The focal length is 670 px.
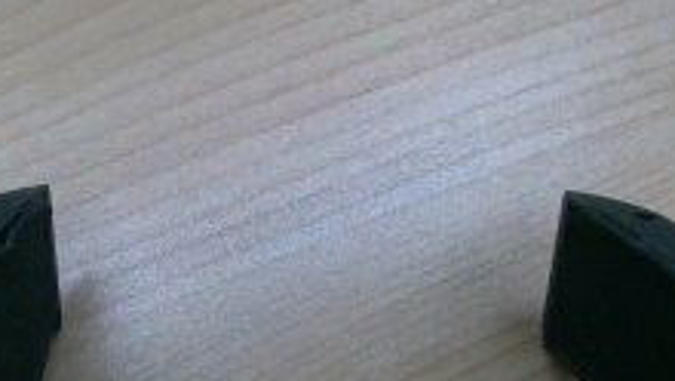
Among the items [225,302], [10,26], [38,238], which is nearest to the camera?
[38,238]

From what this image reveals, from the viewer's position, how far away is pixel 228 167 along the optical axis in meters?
0.116

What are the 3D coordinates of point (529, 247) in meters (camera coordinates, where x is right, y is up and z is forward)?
(0.031, -0.009, 0.116)

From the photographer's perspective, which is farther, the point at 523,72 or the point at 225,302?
the point at 523,72

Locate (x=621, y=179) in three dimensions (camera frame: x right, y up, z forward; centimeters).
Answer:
(4.9, 0.2, 12.5)

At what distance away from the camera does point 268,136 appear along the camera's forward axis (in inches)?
4.71

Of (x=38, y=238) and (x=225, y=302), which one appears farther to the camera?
(x=225, y=302)

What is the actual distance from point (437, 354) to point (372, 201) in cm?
2.7

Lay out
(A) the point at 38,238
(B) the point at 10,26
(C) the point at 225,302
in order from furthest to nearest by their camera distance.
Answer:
(B) the point at 10,26, (C) the point at 225,302, (A) the point at 38,238

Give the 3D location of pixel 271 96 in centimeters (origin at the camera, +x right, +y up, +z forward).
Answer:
(-1.3, 1.7, 12.4)

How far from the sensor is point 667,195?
124 mm

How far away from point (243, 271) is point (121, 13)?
2.40 inches

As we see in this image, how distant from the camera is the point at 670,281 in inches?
2.86

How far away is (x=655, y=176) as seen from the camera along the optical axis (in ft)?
0.413

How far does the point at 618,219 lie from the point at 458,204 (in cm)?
3.7

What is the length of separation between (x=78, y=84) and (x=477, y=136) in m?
0.074

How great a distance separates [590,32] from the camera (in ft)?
0.465

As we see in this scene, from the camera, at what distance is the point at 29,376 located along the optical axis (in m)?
0.078

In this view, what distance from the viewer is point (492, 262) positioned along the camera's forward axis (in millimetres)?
113

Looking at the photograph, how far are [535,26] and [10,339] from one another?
0.375 feet

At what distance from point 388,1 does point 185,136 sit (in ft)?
0.171

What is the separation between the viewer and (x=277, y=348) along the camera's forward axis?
0.101 m

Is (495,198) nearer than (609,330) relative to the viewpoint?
No
